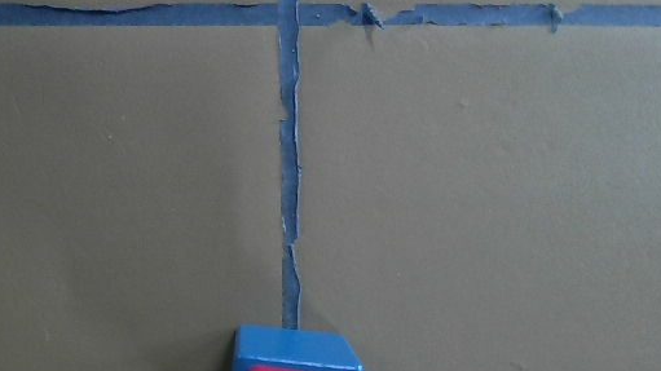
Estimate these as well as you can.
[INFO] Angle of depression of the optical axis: 81°
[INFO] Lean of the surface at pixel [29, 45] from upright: 90°
